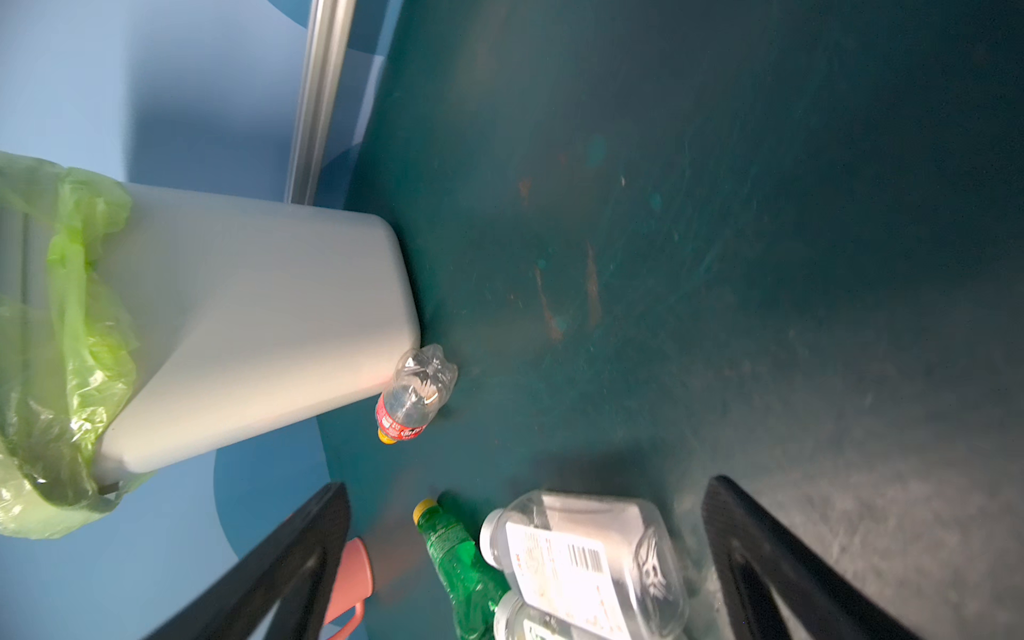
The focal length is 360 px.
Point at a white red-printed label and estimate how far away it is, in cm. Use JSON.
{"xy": [392, 430], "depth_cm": 37.3}
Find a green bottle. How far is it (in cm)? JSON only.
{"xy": [474, 583], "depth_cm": 32.1}
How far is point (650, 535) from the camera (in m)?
0.209
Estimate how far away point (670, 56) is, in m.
0.194
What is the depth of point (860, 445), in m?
0.150
